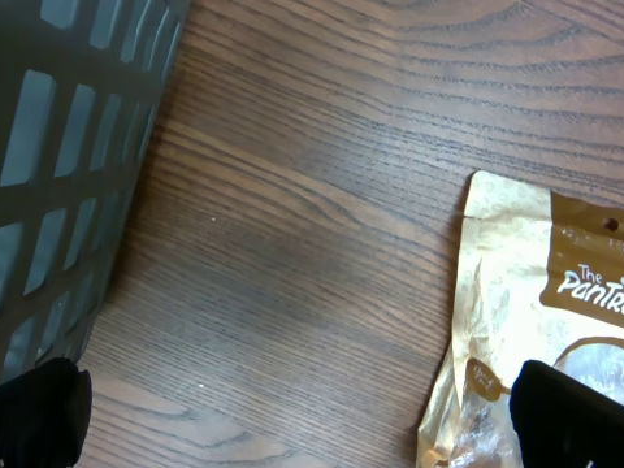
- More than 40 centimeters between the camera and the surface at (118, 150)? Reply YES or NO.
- NO
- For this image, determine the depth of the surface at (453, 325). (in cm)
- Around 25.0 centimeters.
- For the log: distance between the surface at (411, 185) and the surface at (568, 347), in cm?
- 12.5 centimeters or so.
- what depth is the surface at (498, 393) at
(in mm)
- 253 millimeters or so.
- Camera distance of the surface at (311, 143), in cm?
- 23.3 centimeters from the camera.
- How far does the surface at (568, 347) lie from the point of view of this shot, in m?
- The depth is 0.240 meters.
